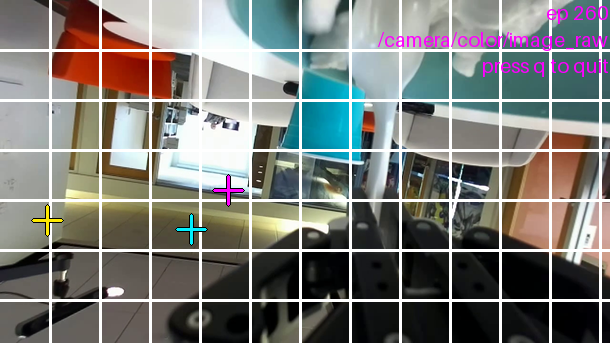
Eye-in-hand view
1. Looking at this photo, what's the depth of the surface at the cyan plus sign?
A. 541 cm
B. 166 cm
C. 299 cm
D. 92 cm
A. 541 cm
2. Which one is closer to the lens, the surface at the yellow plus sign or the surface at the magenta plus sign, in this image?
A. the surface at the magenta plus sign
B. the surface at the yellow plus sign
B. the surface at the yellow plus sign
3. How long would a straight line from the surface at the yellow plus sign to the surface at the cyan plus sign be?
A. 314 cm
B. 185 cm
B. 185 cm
